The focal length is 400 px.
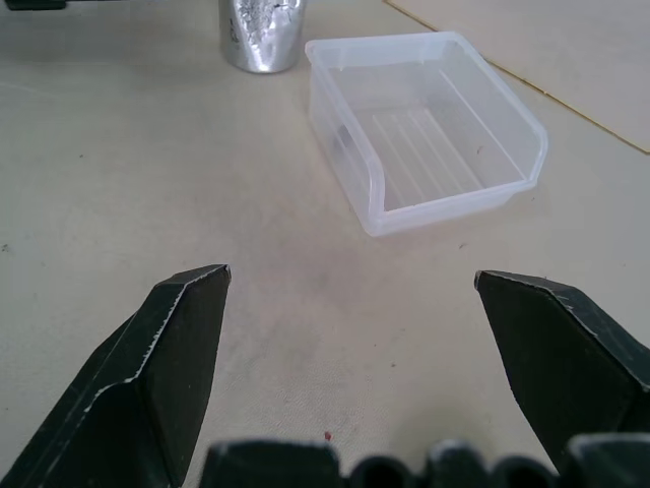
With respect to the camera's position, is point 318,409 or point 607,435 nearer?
point 607,435

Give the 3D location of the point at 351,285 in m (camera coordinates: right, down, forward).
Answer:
(0.016, 0.021, 0.196)

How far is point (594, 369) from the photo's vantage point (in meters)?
0.064

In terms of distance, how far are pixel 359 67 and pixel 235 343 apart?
6.75 inches

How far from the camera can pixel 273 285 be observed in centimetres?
18.9

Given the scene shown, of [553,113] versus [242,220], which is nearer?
[242,220]

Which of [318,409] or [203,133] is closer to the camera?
[318,409]

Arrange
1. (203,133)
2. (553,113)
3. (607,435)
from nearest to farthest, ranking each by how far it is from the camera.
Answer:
(607,435), (203,133), (553,113)

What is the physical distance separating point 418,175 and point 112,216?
16.8cm

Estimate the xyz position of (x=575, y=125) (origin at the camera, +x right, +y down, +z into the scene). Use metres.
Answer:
(0.200, -0.091, 0.309)

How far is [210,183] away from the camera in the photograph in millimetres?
215

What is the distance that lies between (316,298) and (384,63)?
0.151 m

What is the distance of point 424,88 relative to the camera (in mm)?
272

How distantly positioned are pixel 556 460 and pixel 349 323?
11.5cm

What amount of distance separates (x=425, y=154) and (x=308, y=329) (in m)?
0.139

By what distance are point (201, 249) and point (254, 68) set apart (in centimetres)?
14.3

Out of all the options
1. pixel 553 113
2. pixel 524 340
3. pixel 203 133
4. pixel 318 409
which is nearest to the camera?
pixel 524 340

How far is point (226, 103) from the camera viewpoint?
252 mm

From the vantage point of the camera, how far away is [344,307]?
7.44 inches

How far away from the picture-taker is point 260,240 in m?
0.202

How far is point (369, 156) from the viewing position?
0.182m

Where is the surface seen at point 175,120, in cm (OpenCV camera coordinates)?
(-8.5, -7.2, 23.5)

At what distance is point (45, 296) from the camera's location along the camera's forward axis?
0.551 feet
